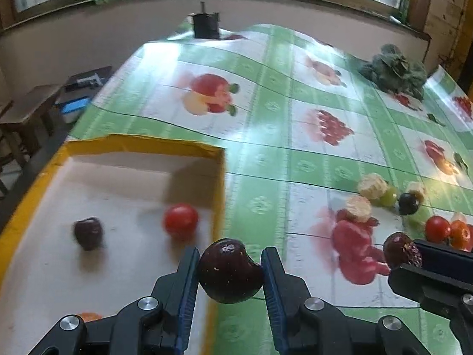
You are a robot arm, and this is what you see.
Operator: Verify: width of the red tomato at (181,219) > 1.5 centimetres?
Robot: yes
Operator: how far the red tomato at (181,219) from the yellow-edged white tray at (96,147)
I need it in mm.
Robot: Estimated: 137 millimetres.
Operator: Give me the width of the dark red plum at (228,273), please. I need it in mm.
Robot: Approximately 25 millimetres.
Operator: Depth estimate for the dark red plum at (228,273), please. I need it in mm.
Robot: I'd estimate 106 millimetres.
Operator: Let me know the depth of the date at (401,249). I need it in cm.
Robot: It's about 12 centimetres away.
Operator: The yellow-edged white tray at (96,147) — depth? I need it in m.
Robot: It's 0.26 metres away.
